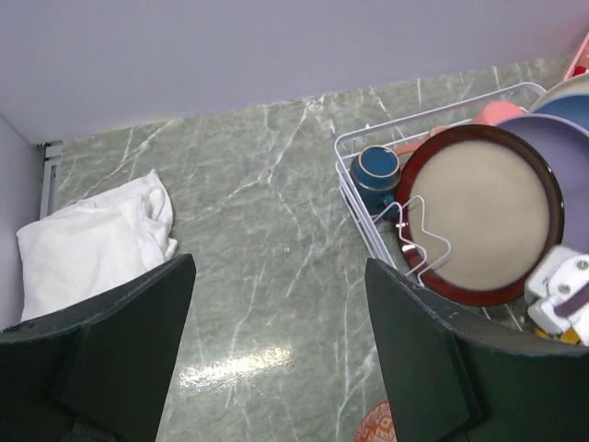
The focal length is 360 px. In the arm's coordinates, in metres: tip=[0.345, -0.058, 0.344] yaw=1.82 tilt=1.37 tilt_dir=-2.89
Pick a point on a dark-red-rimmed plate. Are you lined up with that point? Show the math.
Dark-red-rimmed plate: at (490, 191)
Going straight down, the gripper lands at: (288, 365)
Offset right in the image ≈ 0.218 m
Offset up in the image ≈ 0.162 m
Image right, in the arm's axes = (cos(yaw), sin(yaw)) = (cos(1.82), sin(1.82)) = (-0.247, 0.969)
Image up, in the arm's axes = (-sin(yaw), cos(yaw)) = (-0.969, -0.247)
Move = offset right · image right + offset up · image up = 0.218 · (-0.247, 0.969) + 0.162 · (-0.969, -0.247) = (-0.211, 0.171) m
New position = tip + move = (0.345, -0.058) + (-0.211, 0.171) = (0.134, 0.113) m
Distance to move = √((-0.211)² + 0.171²) = 0.272 m
Lined up (within 0.02 m)? 0.272 ≥ 0.02, so no
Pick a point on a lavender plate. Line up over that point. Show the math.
Lavender plate: at (559, 140)
Going straight down, the gripper lands at: (288, 365)
Offset right in the image ≈ 0.274 m
Offset up in the image ≈ 0.193 m
Image right, in the arm's axes = (cos(yaw), sin(yaw)) = (cos(1.82), sin(1.82)) = (-0.247, 0.969)
Image up, in the arm's axes = (-sin(yaw), cos(yaw)) = (-0.969, -0.247)
Move = offset right · image right + offset up · image up = 0.274 · (-0.247, 0.969) + 0.193 · (-0.969, -0.247) = (-0.255, 0.218) m
New position = tip + move = (0.345, -0.058) + (-0.255, 0.218) = (0.090, 0.160) m
Distance to move = √((-0.255)² + 0.218²) = 0.335 m
Lined up already (within 0.02 m)? 0.335 ≥ 0.02, so no
